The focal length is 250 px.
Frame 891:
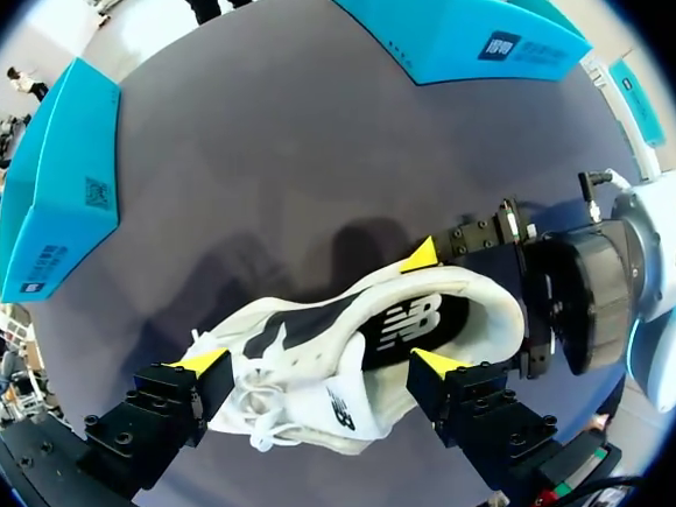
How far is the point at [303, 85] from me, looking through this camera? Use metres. around 0.230m
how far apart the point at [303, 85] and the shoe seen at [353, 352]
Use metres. around 0.269m
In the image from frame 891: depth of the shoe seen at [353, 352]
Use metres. around 0.111m
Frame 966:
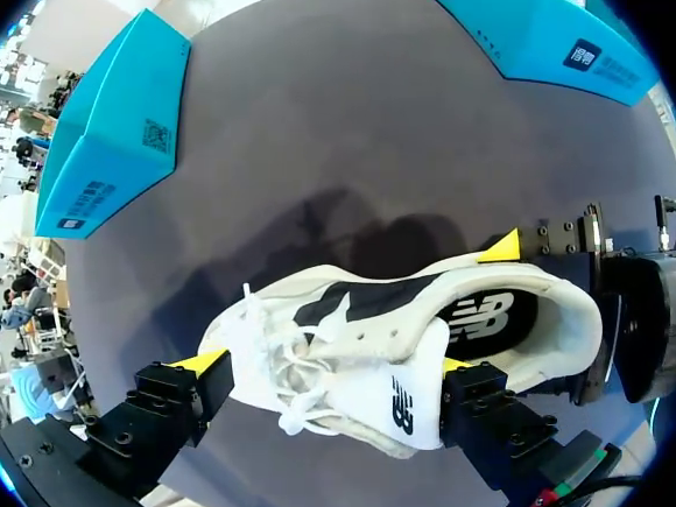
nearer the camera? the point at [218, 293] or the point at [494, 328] the point at [494, 328]
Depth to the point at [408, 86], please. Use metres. around 0.196m
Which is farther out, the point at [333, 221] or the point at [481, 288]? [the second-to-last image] the point at [333, 221]
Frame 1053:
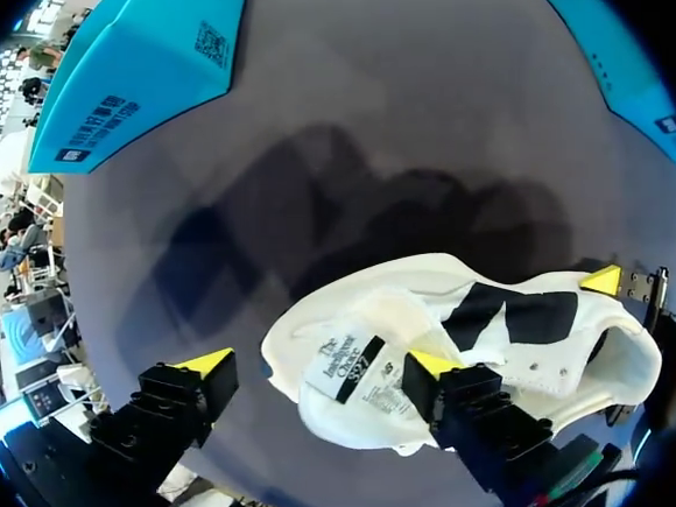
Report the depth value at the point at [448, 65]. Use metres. around 0.141m
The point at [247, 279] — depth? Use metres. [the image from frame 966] around 0.225m
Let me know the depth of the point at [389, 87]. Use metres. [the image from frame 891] around 0.229m
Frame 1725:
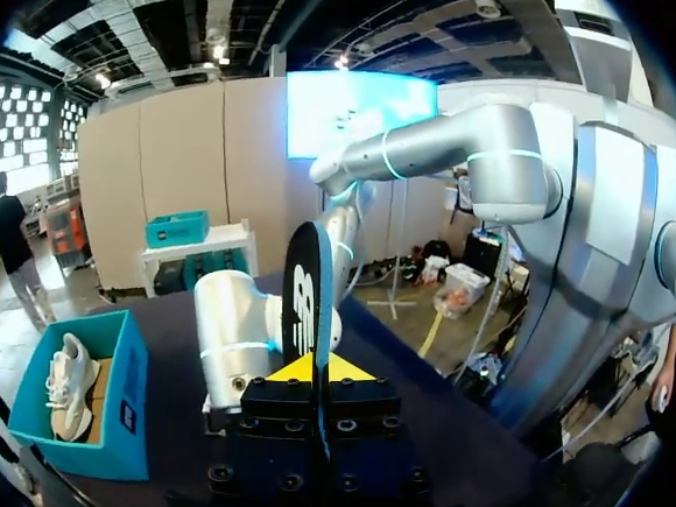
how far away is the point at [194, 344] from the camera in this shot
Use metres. around 0.533m
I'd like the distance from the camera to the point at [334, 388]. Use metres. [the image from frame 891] around 0.104m
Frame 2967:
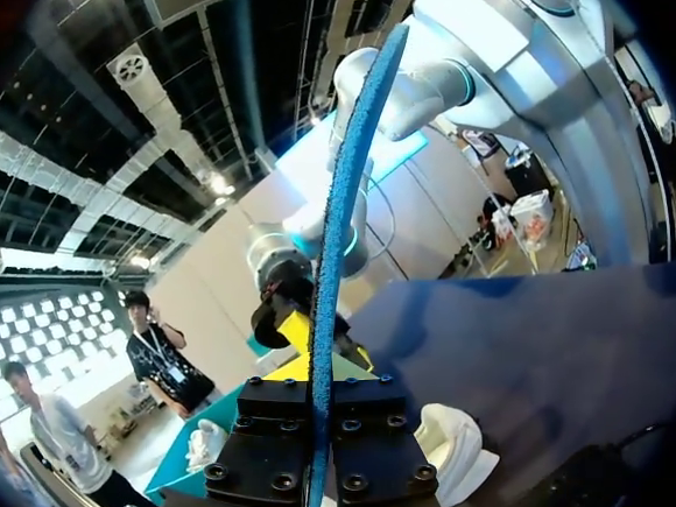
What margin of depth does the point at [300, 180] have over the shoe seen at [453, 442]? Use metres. around 1.611m
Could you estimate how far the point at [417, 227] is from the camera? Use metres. around 2.437m
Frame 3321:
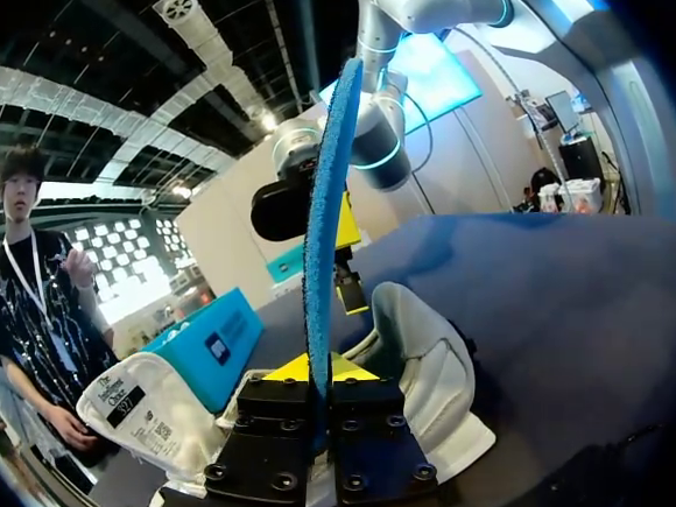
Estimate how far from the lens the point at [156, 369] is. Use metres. around 0.113m
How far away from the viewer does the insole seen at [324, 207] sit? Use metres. around 0.076m
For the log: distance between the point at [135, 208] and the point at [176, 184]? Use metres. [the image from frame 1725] around 0.451m
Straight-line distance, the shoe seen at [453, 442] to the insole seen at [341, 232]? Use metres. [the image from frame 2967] around 0.231m
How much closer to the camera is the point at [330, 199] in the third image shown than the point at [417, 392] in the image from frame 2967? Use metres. 0.204m
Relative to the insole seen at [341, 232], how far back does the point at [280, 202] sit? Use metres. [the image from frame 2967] around 2.058m
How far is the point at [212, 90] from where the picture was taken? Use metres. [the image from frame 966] around 0.246m
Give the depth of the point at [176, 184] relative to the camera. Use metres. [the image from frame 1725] around 1.586m
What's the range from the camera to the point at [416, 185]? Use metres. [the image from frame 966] around 0.195m
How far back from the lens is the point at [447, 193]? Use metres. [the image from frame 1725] around 2.781m
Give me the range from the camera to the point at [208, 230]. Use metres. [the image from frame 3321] around 2.313m
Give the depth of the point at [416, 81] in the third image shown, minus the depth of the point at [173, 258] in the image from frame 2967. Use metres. -5.899m
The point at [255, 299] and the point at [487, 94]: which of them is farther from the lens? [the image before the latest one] the point at [255, 299]
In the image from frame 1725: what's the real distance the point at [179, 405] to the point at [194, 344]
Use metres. around 0.198m
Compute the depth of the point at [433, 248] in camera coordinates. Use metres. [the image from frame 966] around 0.192m
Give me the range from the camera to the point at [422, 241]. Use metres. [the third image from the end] around 2.833m
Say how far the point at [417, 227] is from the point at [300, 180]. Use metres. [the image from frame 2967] around 1.316m
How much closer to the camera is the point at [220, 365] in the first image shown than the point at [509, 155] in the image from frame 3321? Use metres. 1.908m
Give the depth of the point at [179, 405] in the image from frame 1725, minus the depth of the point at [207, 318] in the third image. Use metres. 0.142m
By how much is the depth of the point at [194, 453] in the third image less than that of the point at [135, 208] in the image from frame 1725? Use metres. 1.238m
